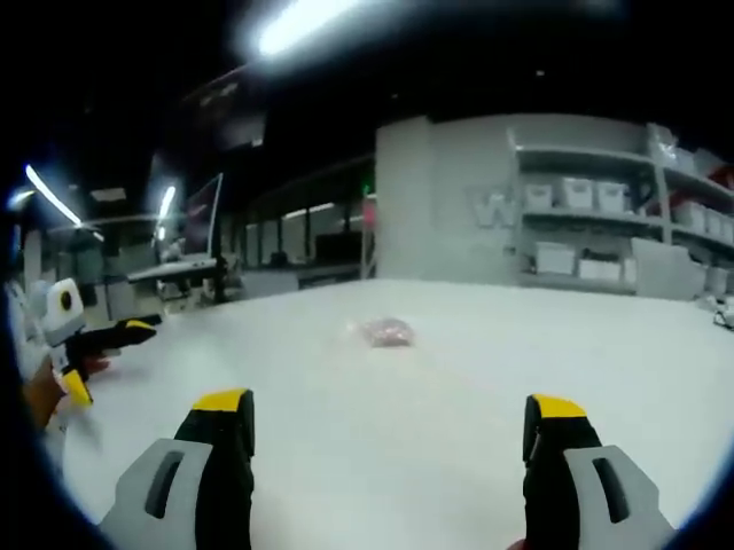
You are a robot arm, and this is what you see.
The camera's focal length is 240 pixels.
<question>For the surface at (280, 375) and the surface at (483, 178), whose distance to the camera is larger? Format: JSON</question>
<answer>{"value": "surface at (483, 178)"}</answer>
<question>Tell me the distance from the viewpoint to the surface at (382, 405). Use inches. Format: JSON</question>
<answer>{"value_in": 8.0}</answer>
<question>Is the gap between the camera and the surface at (415, 407) smaller than 5 inches? Format: JSON</question>
<answer>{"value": false}</answer>
